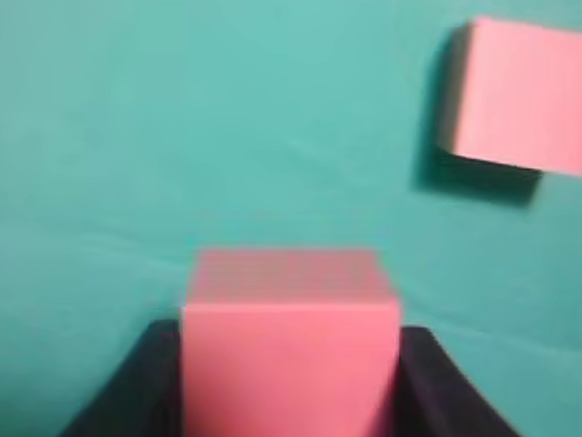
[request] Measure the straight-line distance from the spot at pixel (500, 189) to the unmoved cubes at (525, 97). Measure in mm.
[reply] 39 mm
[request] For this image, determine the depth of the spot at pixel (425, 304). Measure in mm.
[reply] 212 mm
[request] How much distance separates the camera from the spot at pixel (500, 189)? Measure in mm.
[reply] 205 mm
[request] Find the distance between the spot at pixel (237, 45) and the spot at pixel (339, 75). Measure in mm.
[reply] 28 mm
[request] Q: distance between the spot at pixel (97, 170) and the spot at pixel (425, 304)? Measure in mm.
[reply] 95 mm
